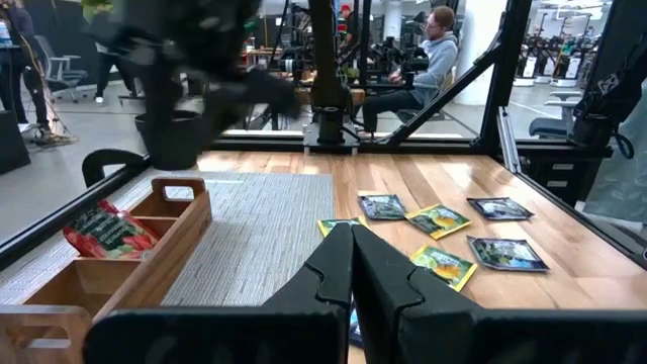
My fingers reach the wooden tray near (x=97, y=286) once I move 23 centimeters left, 14 centimeters down and 16 centimeters forward.
